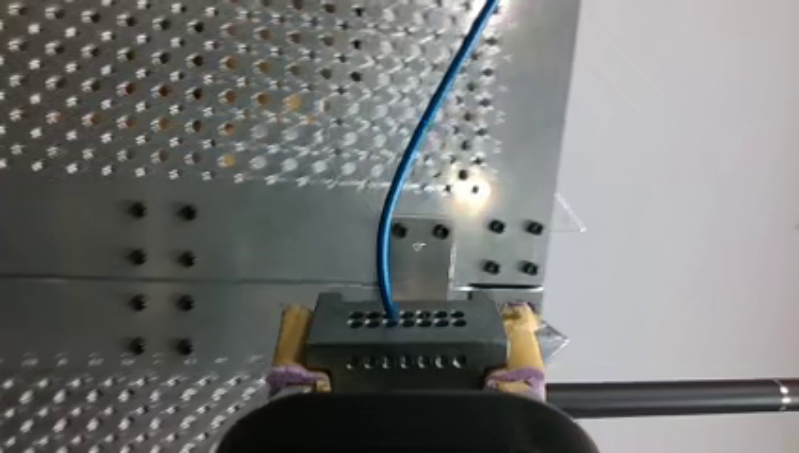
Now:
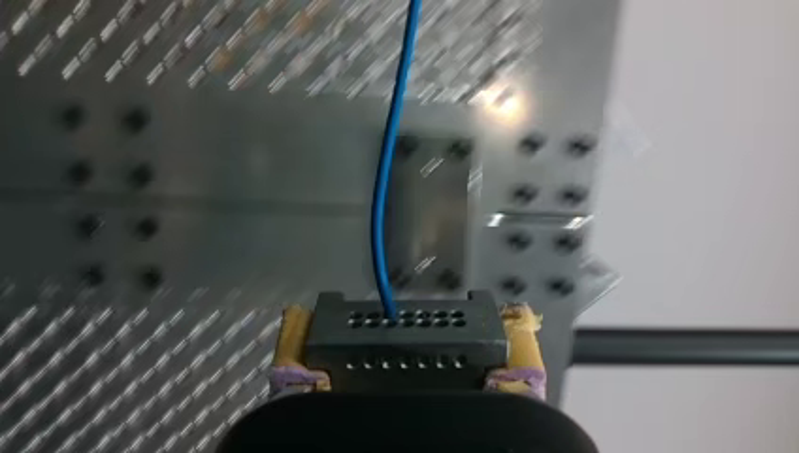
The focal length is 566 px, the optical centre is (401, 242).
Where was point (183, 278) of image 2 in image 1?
[211, 346]
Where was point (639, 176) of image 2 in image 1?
[587, 252]
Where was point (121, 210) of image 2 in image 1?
[162, 288]
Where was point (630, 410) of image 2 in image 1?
out of view
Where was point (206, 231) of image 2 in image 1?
[233, 304]
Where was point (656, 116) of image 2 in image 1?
[596, 203]
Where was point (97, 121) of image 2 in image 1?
[148, 215]
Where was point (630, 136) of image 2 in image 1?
[577, 220]
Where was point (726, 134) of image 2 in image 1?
[653, 217]
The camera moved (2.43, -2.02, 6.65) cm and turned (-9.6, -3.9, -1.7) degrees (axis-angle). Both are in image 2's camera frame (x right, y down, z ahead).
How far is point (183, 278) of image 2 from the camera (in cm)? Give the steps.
Match in image 1: (211, 346)
Lens distortion: small
With the camera's turn undone = (211, 346) rotated by (9.6, 3.9, 1.7) degrees = (254, 244)
Parallax in x = 254 - 183 = 71 px
Pixels from centre = 254 - 401 = -147 px
Depth = (focal length * move right - pixels from centre * move ahead) / parallax = (566 * 2.43 - (-147) * 6.65) / 71 = (1375.38 - (-977.55)) / 71 = 2352.93 / 71 = 33.1 cm
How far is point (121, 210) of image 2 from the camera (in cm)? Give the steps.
Match in image 1: (162, 288)
Lens distortion: small
With the camera's turn undone = (162, 288) rotated by (9.6, 3.9, 1.7) degrees = (206, 187)
Parallax in x = 206 - 121 = 85 px
Pixels from centre = 206 - 401 = -195 px
Depth = (focal length * move right - pixels from centre * move ahead) / parallax = (566 * 2.43 - (-195) * 6.65) / 85 = (1375.38 - (-1296.75)) / 85 = 2672.13 / 85 = 31.4 cm
